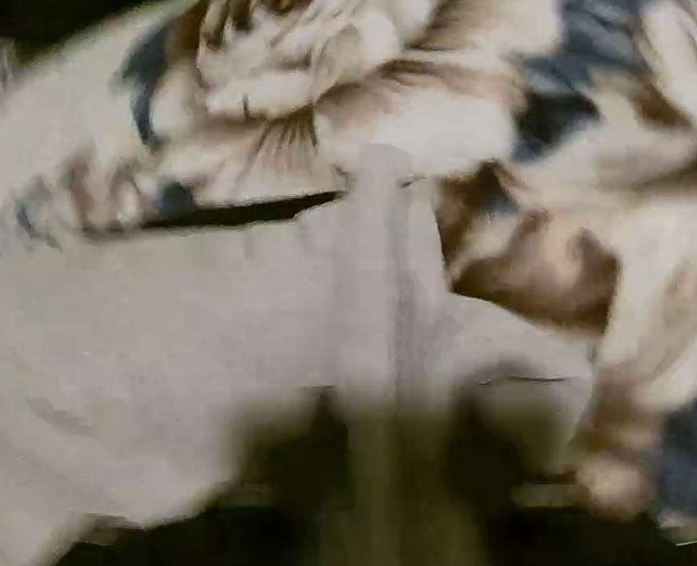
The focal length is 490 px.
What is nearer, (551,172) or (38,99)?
(551,172)

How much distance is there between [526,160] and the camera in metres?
0.154

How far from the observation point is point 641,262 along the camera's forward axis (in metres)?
0.136

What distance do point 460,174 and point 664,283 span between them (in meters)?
0.078

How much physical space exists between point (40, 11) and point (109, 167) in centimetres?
18.7

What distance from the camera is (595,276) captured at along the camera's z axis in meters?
0.140

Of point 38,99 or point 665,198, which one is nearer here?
point 665,198

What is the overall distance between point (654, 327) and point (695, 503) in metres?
0.059

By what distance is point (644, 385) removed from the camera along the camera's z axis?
127 mm

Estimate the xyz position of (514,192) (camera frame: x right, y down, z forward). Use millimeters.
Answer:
(55, -30, 156)

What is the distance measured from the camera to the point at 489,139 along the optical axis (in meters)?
0.158

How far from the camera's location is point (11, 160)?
0.940 ft

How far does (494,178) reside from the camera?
0.158 metres

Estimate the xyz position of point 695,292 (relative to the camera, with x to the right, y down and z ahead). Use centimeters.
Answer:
(11.0, 0.4, 12.7)

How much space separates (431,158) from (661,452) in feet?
0.405

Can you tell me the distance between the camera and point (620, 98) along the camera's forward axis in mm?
150

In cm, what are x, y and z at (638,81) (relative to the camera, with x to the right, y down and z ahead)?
(10.8, -7.6, 14.9)

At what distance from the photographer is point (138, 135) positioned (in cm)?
23.1

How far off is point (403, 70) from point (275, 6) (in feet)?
0.276

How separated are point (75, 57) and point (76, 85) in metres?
0.036
